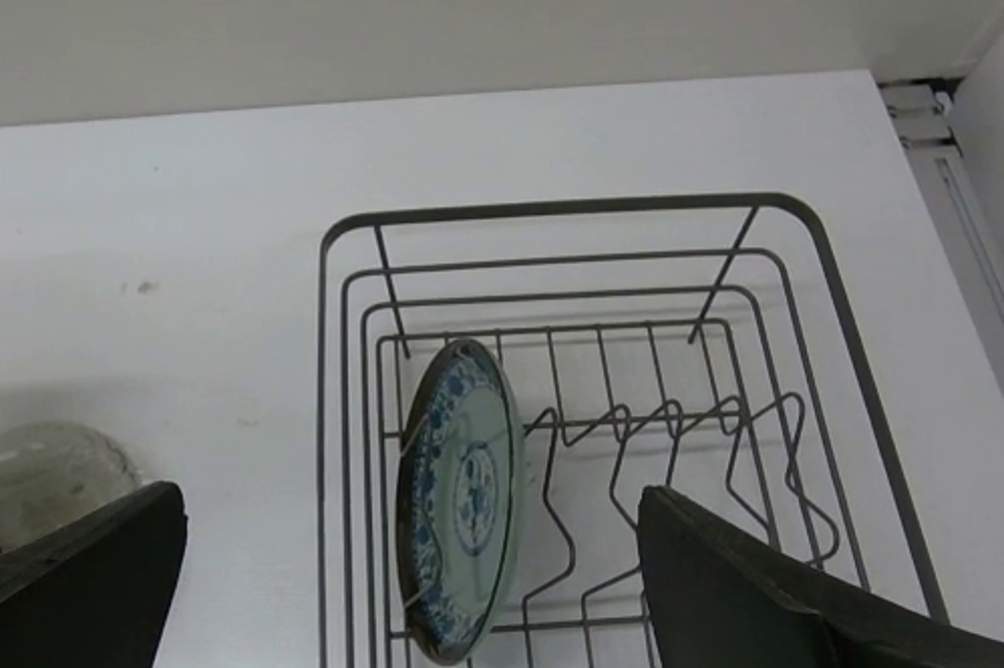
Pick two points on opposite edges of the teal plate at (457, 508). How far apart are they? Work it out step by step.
Actual size ≈ 14.6 cm
Opposite edges: (460, 339), (460, 660)
Apparent size = 660 − 339 = 321 px
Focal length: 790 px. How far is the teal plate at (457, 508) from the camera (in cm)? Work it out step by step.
Distance from the camera = focal length × actual size ÷ apparent size = 790 × 14.6 ÷ 321 = 35.9 cm
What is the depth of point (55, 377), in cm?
48.1
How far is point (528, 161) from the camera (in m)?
0.545
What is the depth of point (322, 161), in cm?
54.6
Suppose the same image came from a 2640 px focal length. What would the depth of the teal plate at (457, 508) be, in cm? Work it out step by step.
Distance from the camera = focal length × actual size ÷ apparent size = 2640 × 14.6 ÷ 321 = 120.1 cm
